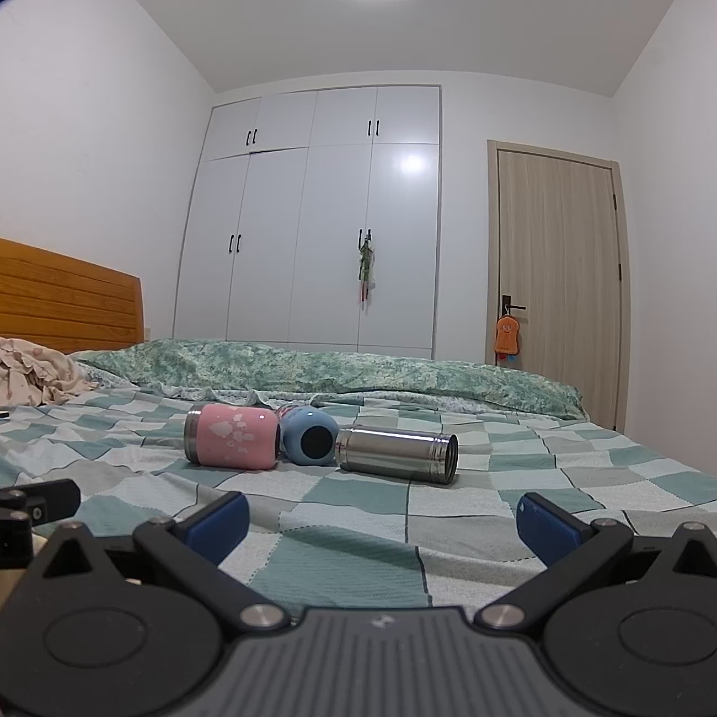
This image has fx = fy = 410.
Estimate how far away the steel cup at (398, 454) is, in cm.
54.1
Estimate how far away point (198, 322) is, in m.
2.542
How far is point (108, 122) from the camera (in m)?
1.483
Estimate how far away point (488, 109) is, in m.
2.257
